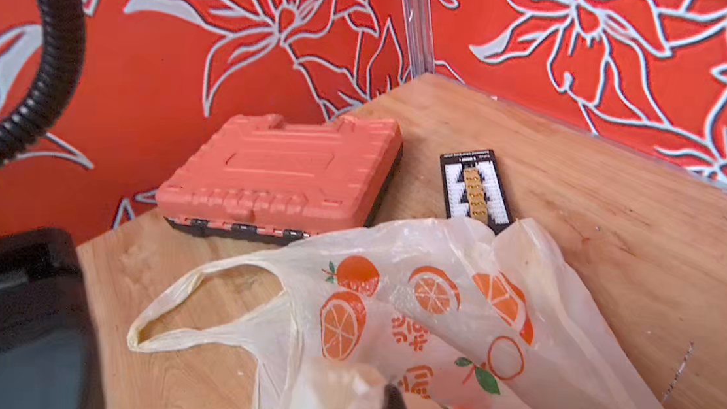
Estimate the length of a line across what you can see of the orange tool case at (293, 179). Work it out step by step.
True size ≈ 27.0 cm
Edge pixels: (172, 176), (387, 182)
Apparent size = √((387 − 172)² + (182 − 176)²) = 215 px
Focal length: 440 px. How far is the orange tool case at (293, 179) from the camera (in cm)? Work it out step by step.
Distance = focal length × true size / apparent size = 440 × 27.0 / 215 = 55.3 cm
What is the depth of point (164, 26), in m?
0.59
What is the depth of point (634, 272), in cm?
40.3
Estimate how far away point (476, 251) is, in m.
0.36
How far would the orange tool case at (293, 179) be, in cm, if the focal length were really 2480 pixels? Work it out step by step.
Distance = focal length × true size / apparent size = 2480 × 27.0 / 215 = 311.4 cm
